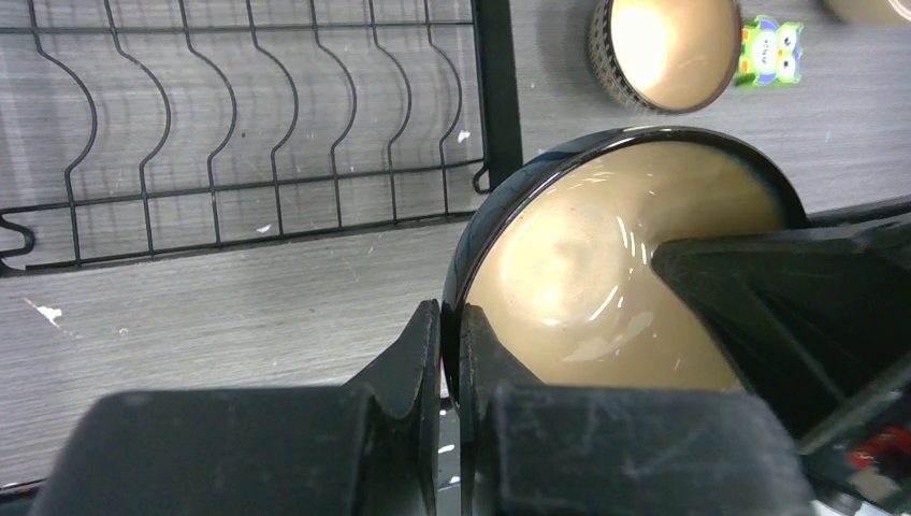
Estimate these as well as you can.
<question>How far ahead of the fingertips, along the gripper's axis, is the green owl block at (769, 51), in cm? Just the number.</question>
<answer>30.2</answer>
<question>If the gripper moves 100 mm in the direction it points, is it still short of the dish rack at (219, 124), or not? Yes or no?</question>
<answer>yes</answer>
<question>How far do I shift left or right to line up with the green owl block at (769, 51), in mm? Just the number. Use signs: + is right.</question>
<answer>+267</answer>
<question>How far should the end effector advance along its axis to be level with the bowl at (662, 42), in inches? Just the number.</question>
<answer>10.8</answer>
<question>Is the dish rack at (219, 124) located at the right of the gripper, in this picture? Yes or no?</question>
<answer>no</answer>
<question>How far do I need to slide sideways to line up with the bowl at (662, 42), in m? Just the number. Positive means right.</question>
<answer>+0.162</answer>
